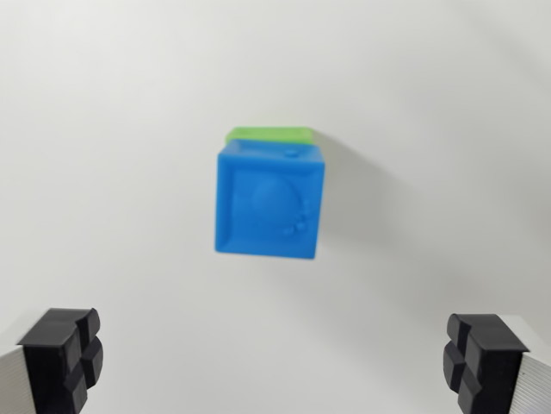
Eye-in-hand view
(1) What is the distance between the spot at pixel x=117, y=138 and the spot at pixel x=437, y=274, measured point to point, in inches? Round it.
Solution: 10 inches
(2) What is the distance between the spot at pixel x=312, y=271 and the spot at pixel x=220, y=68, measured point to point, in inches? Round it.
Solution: 7 inches
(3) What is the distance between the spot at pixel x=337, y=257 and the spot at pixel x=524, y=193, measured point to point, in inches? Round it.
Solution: 6 inches
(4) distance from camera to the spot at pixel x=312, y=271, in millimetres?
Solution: 344 millimetres
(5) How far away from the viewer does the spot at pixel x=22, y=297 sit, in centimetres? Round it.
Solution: 35 centimetres
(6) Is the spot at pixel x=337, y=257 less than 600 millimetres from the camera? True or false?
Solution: True
